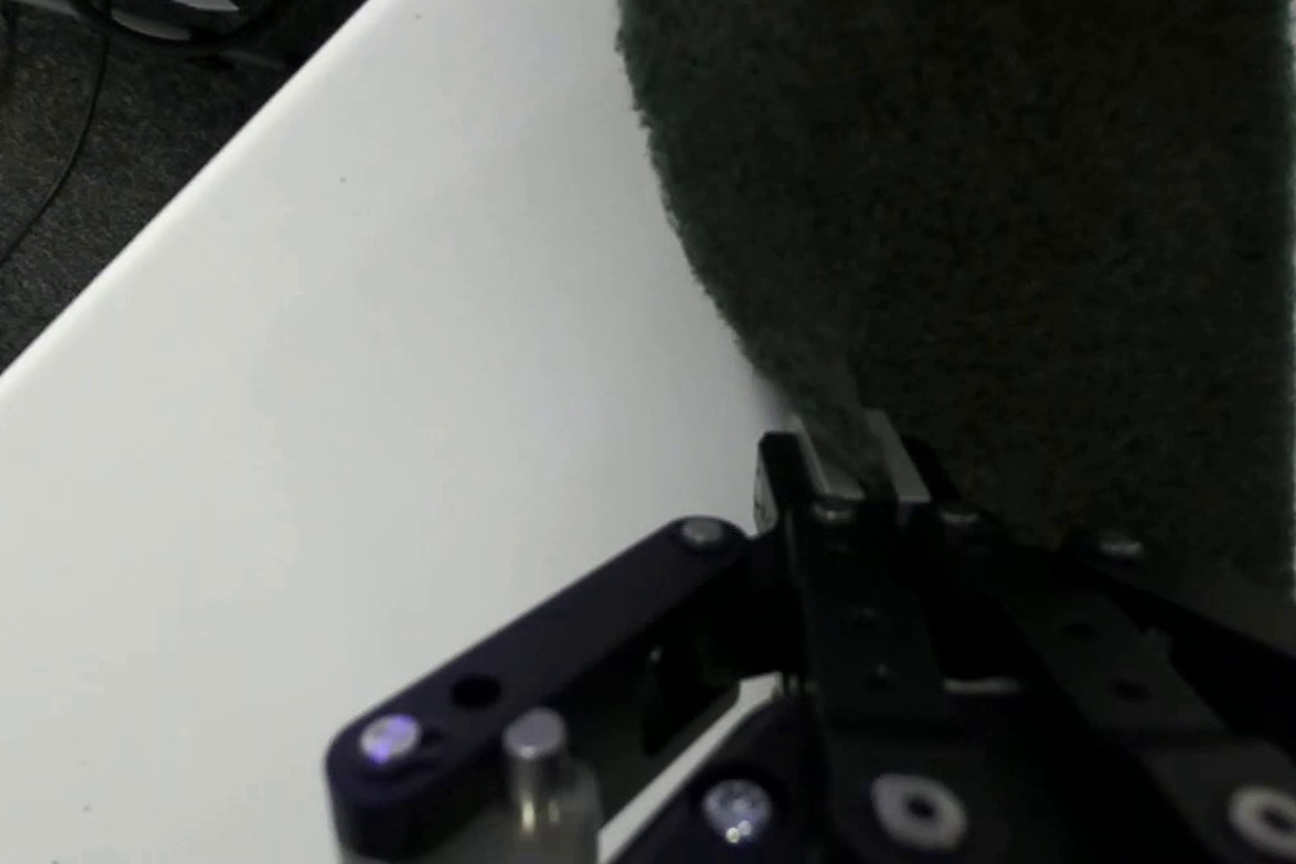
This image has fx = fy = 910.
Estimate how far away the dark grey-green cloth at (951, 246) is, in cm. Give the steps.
Actual size ≈ 10.4 cm
Endpoints: (681, 242), (1293, 252)
Apparent size = √((1293 - 681)² + (252 - 242)²) = 612 px
Distance = focal length · actual size / apparent size = 910 · 10.4 / 612 = 15.5 cm
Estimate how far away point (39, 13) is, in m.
1.01
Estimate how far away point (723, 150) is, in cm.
15.6
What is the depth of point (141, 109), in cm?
103.6
